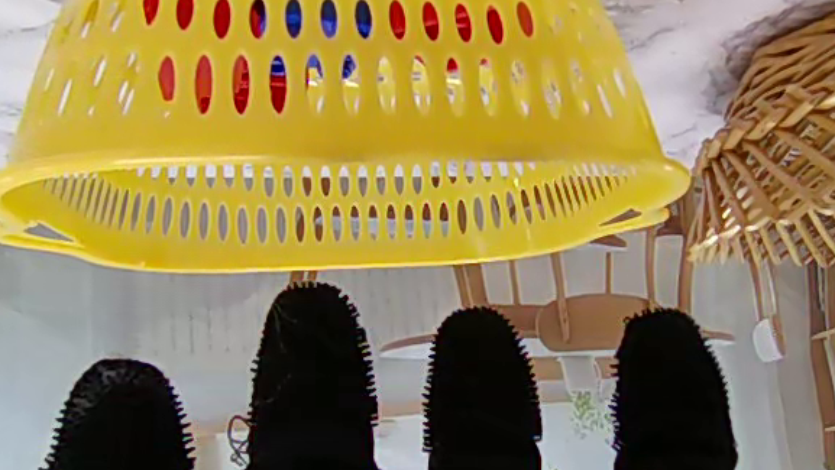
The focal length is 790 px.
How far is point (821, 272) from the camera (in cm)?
98.4
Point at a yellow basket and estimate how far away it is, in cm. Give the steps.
Position in the image: (333, 94)
Opposite edges: (31, 86), (637, 86)
Apparent span = 637 − 31 = 606 px
Real span ≈ 12.8 cm
Distance from the camera = focal length × real span ÷ apparent span = 790 × 12.8 ÷ 606 = 16.7 cm
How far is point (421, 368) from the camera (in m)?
0.700
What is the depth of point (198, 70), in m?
0.149
